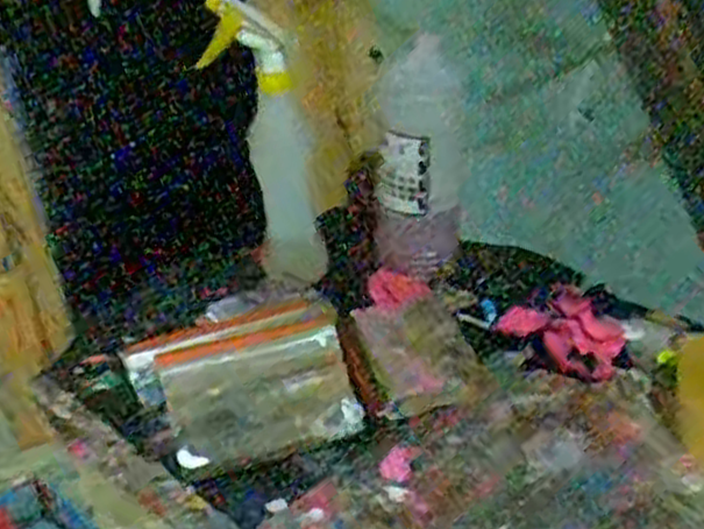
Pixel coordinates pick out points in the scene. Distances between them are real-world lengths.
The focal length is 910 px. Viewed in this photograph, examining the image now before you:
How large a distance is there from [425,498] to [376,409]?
0.091 metres

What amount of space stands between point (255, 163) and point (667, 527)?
46.6 cm

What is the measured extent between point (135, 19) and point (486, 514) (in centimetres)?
52.4

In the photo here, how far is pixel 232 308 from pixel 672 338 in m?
0.392

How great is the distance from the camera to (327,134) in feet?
3.314

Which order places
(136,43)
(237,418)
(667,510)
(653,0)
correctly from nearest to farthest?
(667,510) < (237,418) < (653,0) < (136,43)

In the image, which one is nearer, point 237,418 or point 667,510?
point 667,510

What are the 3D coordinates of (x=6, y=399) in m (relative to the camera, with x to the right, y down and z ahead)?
(-0.291, 0.113, 0.777)

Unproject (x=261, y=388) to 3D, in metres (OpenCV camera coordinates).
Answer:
(-0.068, 0.093, 0.685)

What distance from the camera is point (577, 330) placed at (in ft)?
2.475

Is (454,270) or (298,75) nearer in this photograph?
(454,270)

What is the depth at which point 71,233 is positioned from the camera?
0.875 m

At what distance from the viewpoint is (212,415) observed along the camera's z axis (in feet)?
2.194

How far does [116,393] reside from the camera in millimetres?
762

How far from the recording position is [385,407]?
703 millimetres

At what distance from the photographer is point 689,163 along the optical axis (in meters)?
0.798

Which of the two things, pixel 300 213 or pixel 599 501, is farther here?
pixel 300 213

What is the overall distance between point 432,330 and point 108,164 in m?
0.345

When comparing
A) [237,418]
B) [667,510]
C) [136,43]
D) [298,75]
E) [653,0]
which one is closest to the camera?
[667,510]

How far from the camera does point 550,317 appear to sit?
77.8 cm

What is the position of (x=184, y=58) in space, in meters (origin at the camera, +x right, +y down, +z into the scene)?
(-0.150, -0.184, 0.821)

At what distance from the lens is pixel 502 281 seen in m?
0.825

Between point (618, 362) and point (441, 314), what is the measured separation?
0.495ft
